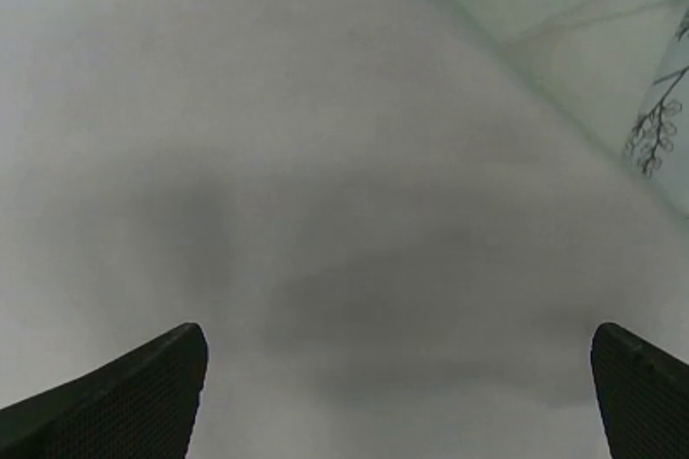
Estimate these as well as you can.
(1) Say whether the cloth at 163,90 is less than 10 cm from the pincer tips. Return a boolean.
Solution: true
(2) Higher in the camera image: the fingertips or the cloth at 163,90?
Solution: the cloth at 163,90
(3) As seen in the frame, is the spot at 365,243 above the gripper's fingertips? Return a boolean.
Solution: true
